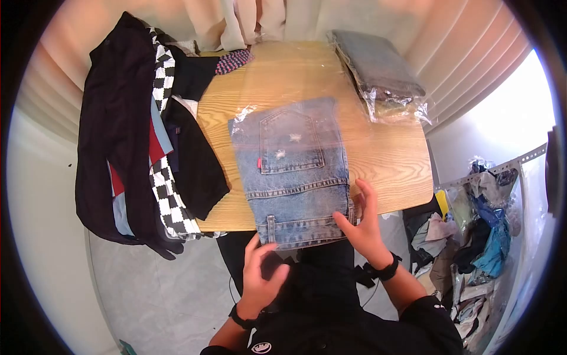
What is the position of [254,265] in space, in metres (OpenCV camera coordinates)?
(-0.056, 0.167, 0.288)

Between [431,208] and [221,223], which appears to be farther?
[431,208]

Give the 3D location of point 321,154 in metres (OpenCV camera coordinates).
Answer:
(0.075, -0.036, 0.376)

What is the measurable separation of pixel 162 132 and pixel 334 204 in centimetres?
42.8

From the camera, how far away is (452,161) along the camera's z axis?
1277mm

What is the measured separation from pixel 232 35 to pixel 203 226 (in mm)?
498

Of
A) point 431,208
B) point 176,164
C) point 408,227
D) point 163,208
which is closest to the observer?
point 163,208

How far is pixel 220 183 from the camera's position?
370 millimetres

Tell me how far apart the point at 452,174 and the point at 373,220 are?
187.3 cm

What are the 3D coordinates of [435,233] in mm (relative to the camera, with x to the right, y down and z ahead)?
(986, 409, 835)

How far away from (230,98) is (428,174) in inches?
24.21

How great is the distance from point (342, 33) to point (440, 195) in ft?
4.04

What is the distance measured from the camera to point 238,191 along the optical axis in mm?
383

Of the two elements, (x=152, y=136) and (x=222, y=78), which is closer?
(x=152, y=136)

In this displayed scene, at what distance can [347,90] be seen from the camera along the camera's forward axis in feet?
1.45

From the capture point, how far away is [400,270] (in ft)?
0.90

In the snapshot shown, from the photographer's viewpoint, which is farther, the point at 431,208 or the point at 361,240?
the point at 431,208

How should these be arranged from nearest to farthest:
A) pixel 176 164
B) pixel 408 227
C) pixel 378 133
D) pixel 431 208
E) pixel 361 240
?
pixel 361 240 < pixel 176 164 < pixel 378 133 < pixel 431 208 < pixel 408 227

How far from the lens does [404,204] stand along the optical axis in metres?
0.39

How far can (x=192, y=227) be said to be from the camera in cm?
35.2

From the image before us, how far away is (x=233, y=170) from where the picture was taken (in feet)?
1.29

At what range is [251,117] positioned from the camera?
0.39 meters

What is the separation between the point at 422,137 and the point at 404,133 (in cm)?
8.0
